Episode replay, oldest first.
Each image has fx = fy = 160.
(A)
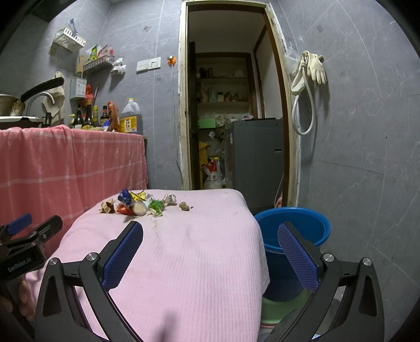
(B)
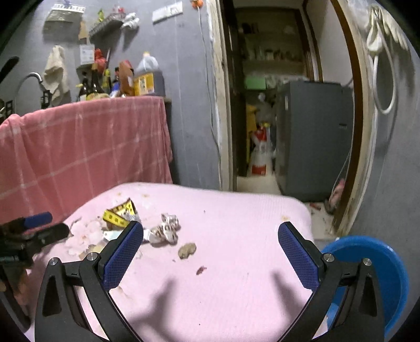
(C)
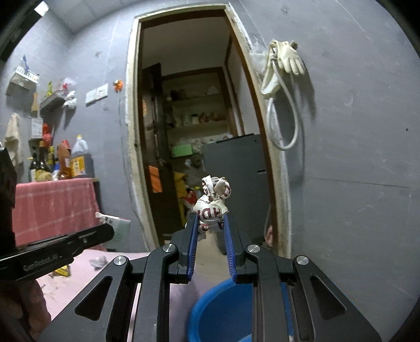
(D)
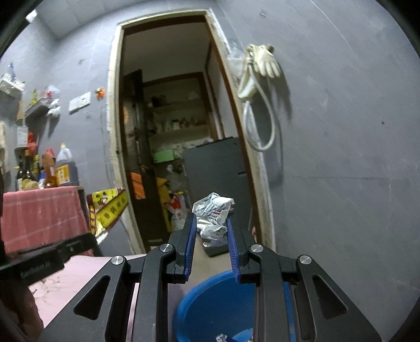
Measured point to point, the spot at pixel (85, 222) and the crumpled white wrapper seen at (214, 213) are 812 millimeters apart.
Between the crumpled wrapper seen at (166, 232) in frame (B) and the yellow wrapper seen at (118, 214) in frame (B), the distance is 92 millimeters.
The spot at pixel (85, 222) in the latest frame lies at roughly 610 millimeters from the camera.
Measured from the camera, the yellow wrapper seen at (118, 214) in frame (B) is 223 millimeters away.
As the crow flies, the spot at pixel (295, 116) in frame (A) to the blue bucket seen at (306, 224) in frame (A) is 713 millimeters.
